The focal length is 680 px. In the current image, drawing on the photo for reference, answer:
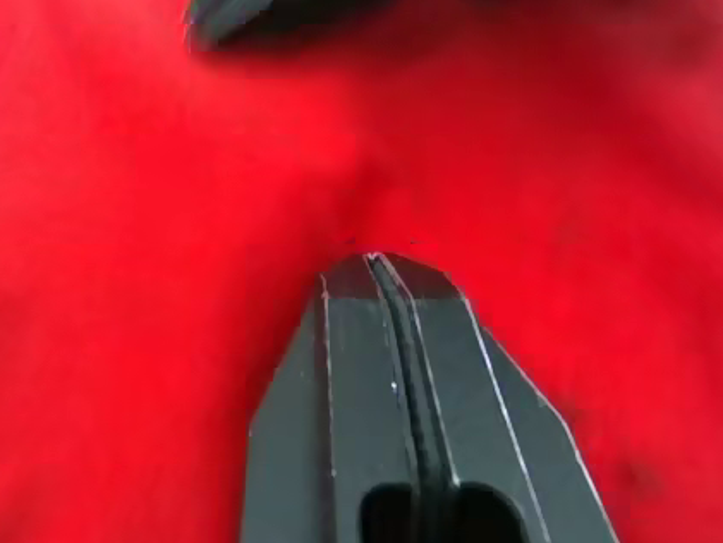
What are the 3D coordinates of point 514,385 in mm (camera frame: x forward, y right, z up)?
(70, 15, -11)

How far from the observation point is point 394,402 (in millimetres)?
65

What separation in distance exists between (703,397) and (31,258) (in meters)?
0.093

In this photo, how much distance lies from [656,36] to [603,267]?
59 mm

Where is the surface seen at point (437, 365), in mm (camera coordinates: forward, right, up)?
(69, 7, -9)

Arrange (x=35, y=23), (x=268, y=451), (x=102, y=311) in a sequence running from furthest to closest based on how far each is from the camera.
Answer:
(x=35, y=23) → (x=102, y=311) → (x=268, y=451)

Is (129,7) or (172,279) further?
(129,7)

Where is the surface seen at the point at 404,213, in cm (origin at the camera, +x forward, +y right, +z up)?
(10.9, 0.7, 0.9)

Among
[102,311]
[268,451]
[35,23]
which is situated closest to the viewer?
[268,451]

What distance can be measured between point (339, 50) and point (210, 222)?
0.050 meters

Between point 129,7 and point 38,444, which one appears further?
point 129,7

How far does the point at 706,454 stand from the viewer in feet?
0.290

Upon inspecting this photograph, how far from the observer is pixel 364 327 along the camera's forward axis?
0.237 feet

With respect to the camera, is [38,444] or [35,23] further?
[35,23]

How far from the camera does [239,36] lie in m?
0.123

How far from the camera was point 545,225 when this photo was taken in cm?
11.2

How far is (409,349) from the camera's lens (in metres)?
0.070

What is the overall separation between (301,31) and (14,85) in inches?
2.15

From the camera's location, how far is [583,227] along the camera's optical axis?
0.112 meters

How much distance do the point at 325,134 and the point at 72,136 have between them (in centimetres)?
4.2

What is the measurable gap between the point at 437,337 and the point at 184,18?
8.8 centimetres

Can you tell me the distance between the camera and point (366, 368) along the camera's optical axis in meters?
0.068

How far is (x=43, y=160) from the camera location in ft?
0.341
